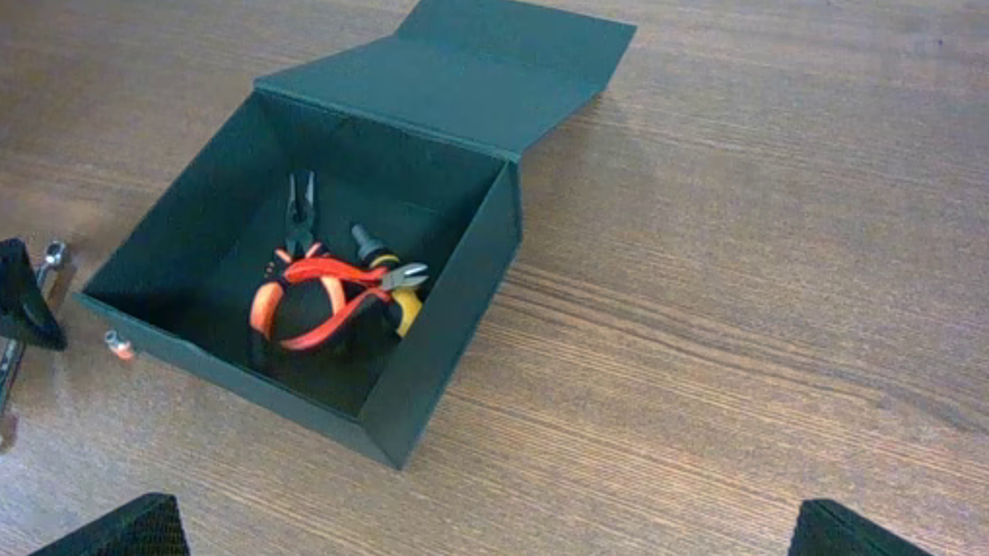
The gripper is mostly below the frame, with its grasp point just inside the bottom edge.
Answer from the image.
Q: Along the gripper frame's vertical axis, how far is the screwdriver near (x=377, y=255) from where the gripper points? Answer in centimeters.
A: 7.8 cm down
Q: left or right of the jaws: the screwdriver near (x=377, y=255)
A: left
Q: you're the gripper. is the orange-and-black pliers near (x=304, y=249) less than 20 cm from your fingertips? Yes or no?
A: no
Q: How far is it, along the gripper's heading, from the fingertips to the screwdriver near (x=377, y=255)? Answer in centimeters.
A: 32.5 cm
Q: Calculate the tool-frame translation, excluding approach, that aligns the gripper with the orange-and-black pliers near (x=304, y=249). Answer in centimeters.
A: 13.1 cm left and 8.2 cm down
